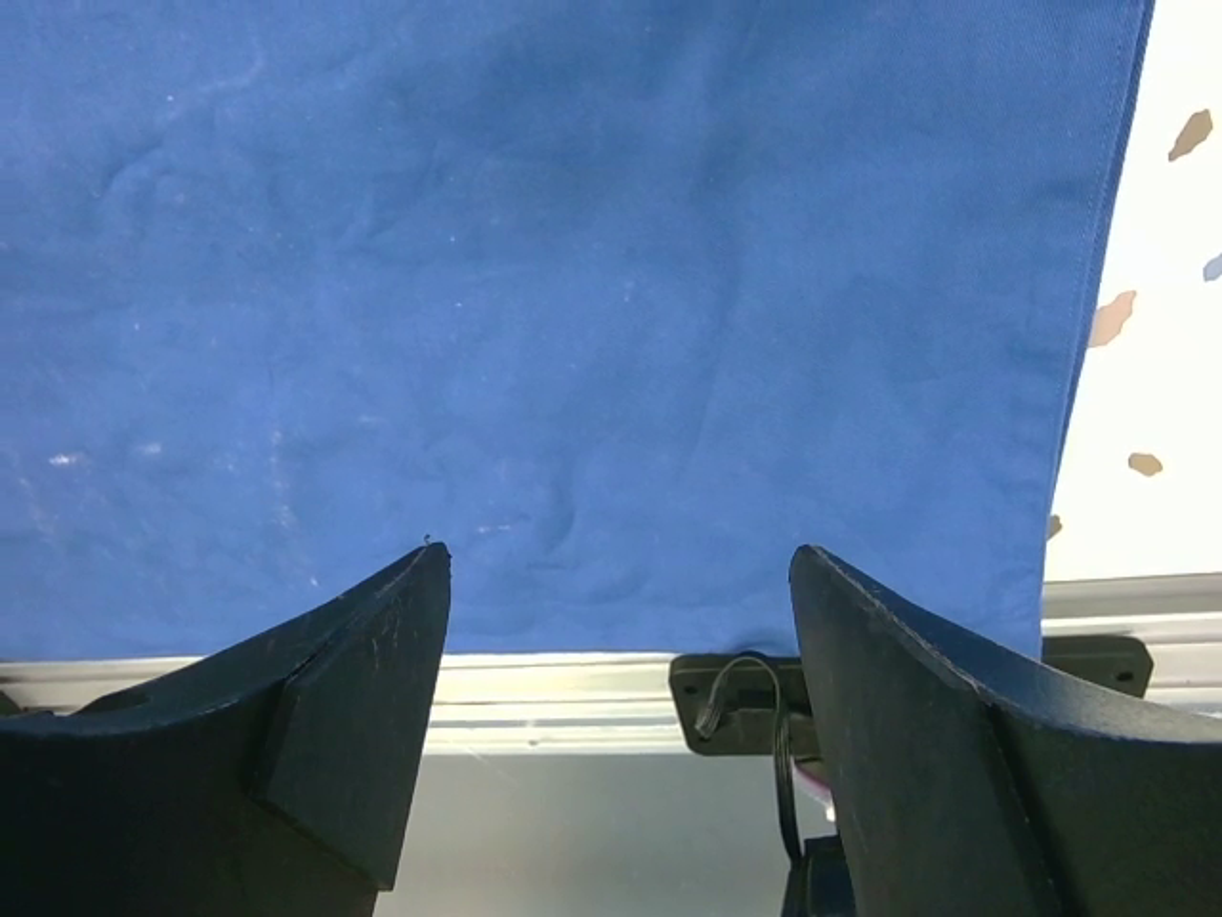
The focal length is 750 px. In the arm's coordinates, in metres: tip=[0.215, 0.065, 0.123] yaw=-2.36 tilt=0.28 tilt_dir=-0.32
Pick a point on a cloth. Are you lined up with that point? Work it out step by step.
Cloth: at (625, 300)
Where the gripper would land: (667, 322)
Offset right in the image ≈ -0.014 m
Offset up in the image ≈ 0.007 m
Image right, in the arm's axes = (cos(yaw), sin(yaw)) = (cos(-2.36), sin(-2.36)) = (-0.710, -0.704)
Image up, in the arm's axes = (-sin(yaw), cos(yaw)) = (0.704, -0.710)
Move = offset right × image right + offset up × image up = -0.014 × (-0.710, -0.704) + 0.007 × (0.704, -0.710) = (0.015, 0.005) m
Goal = tip + move = (0.215, 0.065) + (0.015, 0.005) = (0.230, 0.070) m
Length of the move = √(0.015² + 0.005²) = 0.016 m
Lined up (within 0.02 m)? 0.016 < 0.02, so yes
